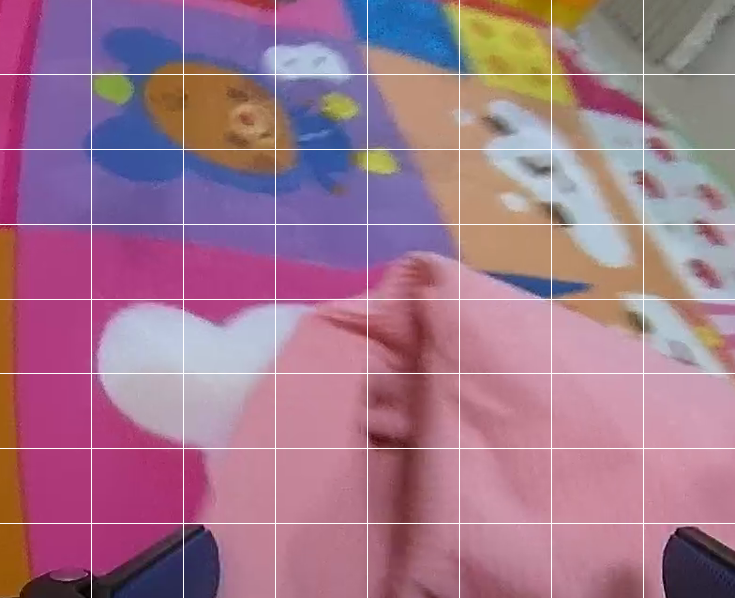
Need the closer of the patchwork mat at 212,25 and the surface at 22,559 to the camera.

the surface at 22,559

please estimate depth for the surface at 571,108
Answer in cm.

51.2 centimeters

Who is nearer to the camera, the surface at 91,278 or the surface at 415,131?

the surface at 91,278

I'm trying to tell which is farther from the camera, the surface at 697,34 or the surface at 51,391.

the surface at 697,34

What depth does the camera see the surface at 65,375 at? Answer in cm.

19.6 centimeters

